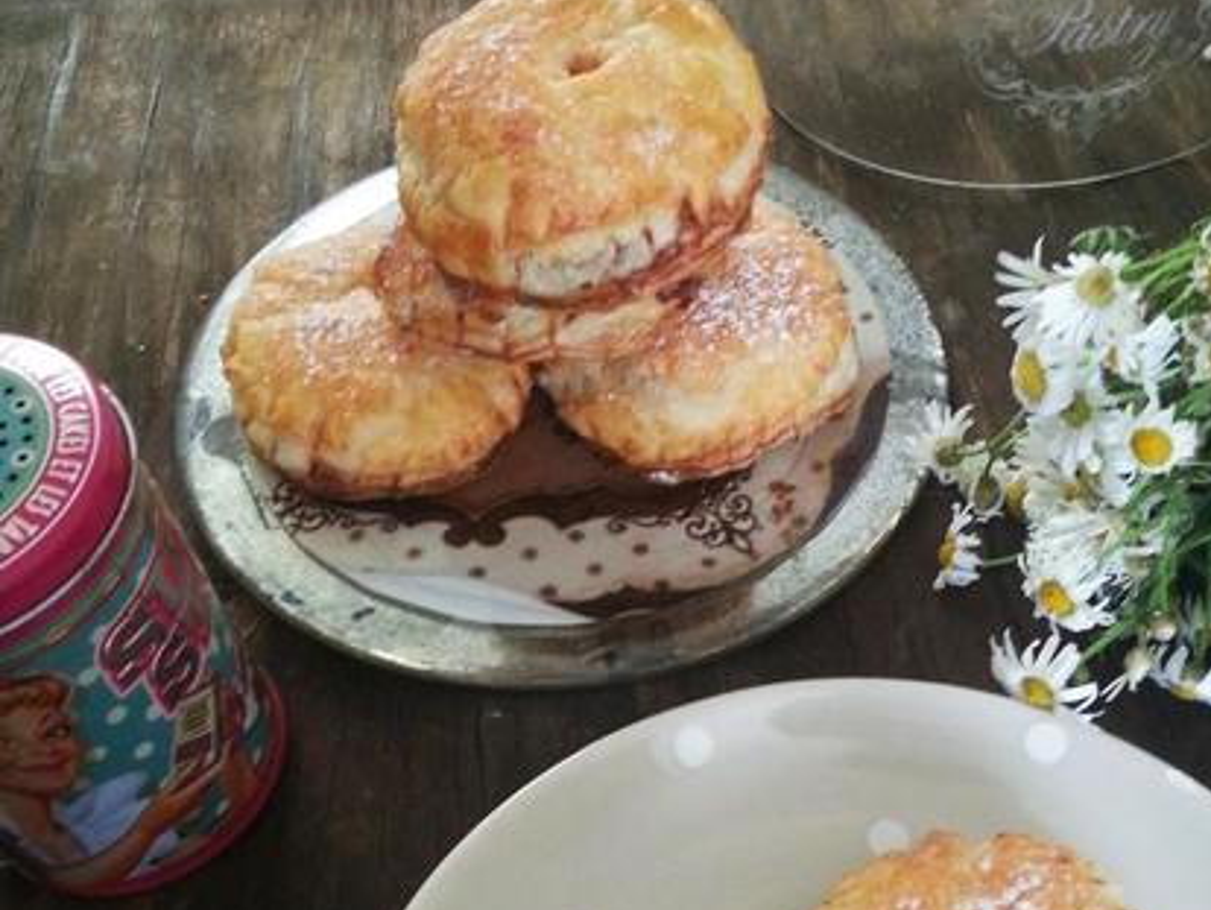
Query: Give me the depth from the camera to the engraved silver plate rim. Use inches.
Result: about 22.4 inches
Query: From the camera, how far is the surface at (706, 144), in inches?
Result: about 21.4 inches
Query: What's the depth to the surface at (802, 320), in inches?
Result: about 23.0 inches
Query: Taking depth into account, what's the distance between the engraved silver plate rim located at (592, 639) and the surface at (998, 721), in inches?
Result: about 4.4 inches
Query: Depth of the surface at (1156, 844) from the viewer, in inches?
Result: about 19.4 inches
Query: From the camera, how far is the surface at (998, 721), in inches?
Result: about 20.1 inches
